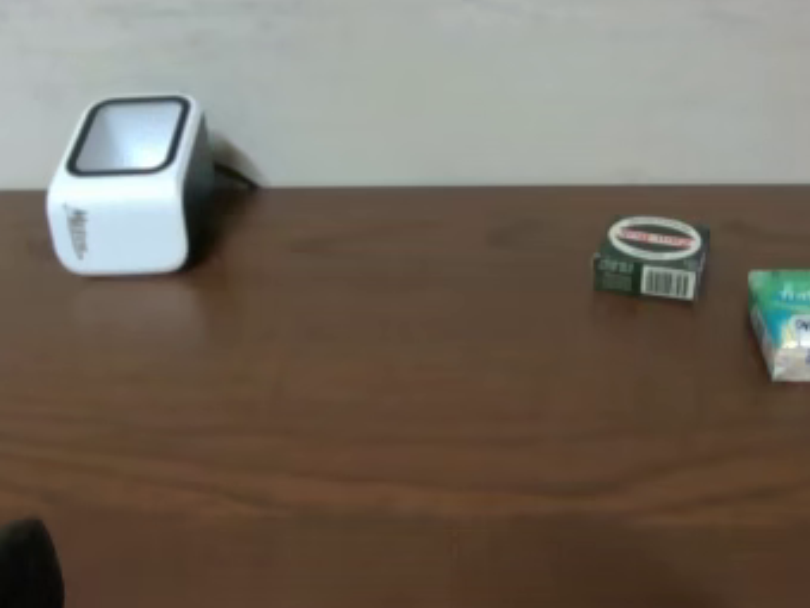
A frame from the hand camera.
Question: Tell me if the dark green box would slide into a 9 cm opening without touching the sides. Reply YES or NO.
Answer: YES

